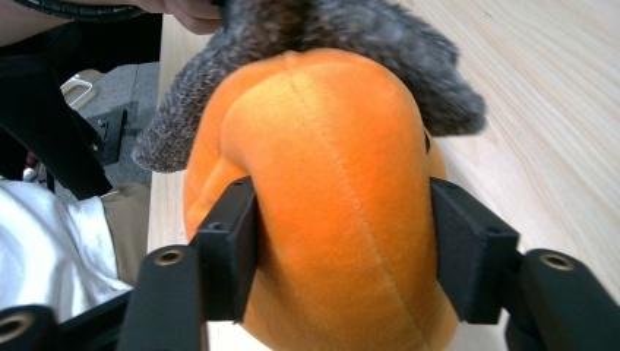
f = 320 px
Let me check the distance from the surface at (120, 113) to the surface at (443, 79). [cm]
152 cm
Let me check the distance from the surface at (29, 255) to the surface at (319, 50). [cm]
29 cm
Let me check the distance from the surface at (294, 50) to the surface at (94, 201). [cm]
33 cm
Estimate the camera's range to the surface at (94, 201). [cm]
34 cm
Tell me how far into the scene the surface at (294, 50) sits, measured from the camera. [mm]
116 mm
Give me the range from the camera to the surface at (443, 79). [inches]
4 in
